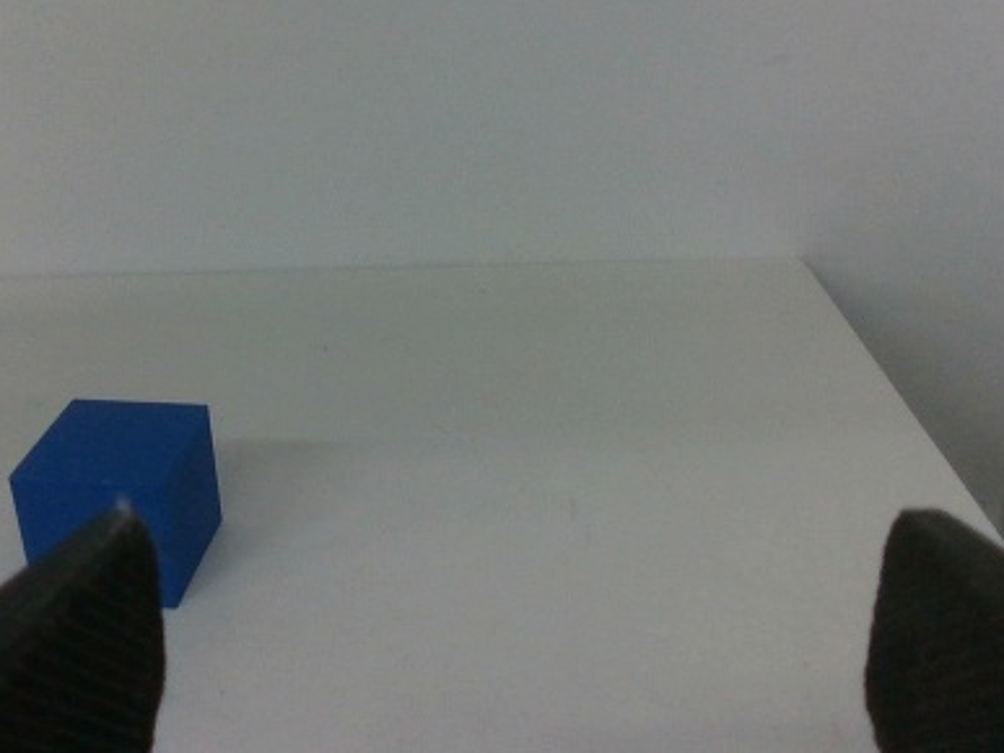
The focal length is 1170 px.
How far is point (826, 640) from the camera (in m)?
0.389
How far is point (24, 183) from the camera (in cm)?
64.0
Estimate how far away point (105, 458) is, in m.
0.390
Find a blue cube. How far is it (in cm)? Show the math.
Pixel: (118, 453)
Opposite edges: (13, 498), (218, 506)
Span in the image = √((218 − 13)² + (506 − 498)²) = 205 px
True span ≈ 7.1 cm
Distance = focal length × true span / span in the image = 1170 × 7.1 / 205 = 40.5 cm
